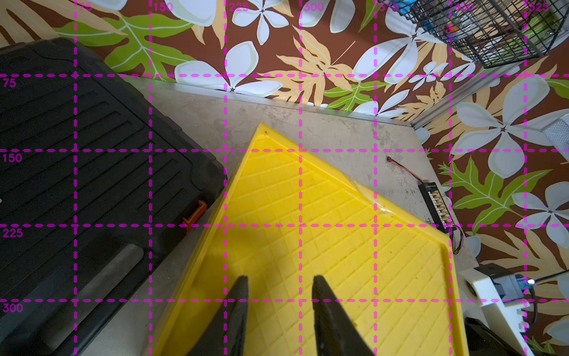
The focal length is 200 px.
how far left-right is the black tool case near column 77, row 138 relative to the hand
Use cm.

22.2 to the left

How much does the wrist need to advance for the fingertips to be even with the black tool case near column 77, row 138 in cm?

14.5

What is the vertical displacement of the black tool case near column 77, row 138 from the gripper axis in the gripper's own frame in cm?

2.4 up

